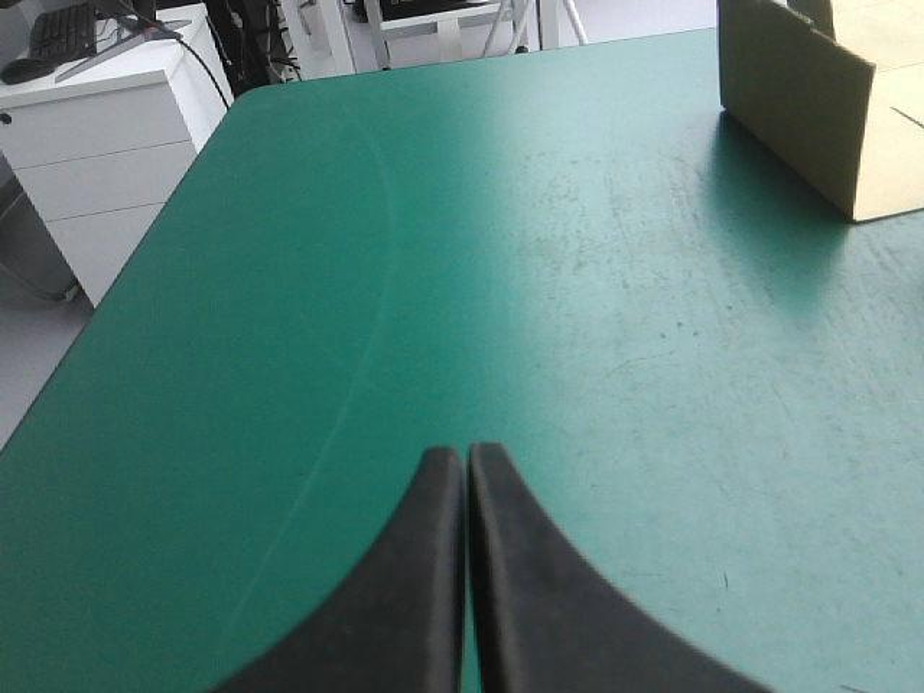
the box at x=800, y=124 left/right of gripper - right
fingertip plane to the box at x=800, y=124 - 377 millimetres
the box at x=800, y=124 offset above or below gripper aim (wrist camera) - up: 19 millimetres
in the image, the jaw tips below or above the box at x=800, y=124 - below
